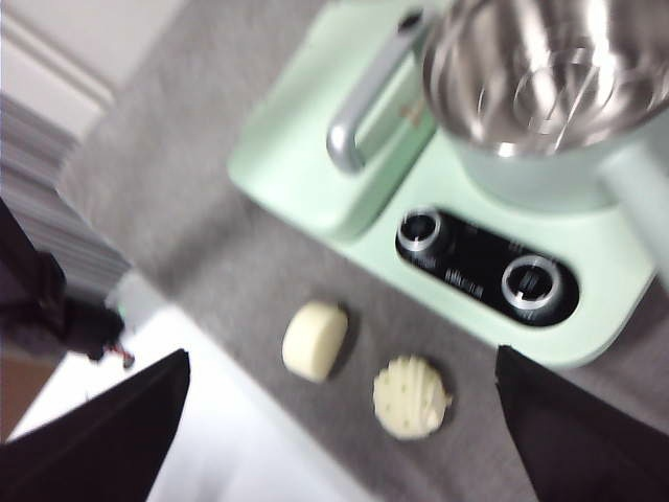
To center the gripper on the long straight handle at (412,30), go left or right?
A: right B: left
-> A
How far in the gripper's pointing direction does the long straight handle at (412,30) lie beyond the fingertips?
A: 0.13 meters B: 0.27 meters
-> B
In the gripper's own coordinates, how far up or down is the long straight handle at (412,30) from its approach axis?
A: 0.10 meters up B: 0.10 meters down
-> A
